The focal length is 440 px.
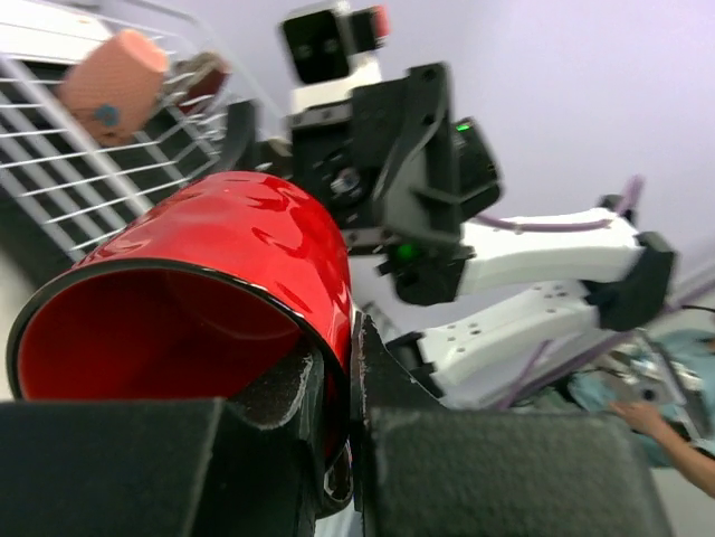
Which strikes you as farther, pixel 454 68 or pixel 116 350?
pixel 454 68

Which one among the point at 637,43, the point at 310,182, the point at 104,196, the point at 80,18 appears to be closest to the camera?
the point at 310,182

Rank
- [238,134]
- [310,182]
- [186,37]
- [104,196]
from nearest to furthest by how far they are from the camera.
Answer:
[238,134] < [310,182] < [104,196] < [186,37]

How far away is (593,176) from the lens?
0.695 meters

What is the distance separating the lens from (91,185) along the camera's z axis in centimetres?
43.5

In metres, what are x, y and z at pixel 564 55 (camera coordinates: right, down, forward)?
(0.300, -0.323, 0.645)

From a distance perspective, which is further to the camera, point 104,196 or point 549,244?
point 104,196

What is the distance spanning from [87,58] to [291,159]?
0.992 ft

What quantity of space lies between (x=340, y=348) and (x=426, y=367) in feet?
1.357

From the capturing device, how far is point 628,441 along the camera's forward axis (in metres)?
0.032

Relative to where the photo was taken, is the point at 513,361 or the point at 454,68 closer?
the point at 454,68

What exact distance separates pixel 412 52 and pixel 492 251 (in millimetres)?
452

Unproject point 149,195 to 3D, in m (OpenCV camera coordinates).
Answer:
(-0.244, -0.087, 0.491)

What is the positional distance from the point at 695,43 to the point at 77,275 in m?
0.801

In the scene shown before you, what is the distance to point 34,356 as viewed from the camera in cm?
11.0

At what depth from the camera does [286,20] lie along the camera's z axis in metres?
0.262

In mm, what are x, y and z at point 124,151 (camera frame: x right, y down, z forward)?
(-279, -140, 501)

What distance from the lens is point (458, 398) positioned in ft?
2.874

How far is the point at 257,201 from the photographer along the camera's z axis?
0.428 ft

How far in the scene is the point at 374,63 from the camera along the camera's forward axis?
0.282 m

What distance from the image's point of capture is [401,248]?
0.362 m

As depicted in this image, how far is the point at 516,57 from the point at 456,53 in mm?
91

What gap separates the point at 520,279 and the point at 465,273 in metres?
0.066
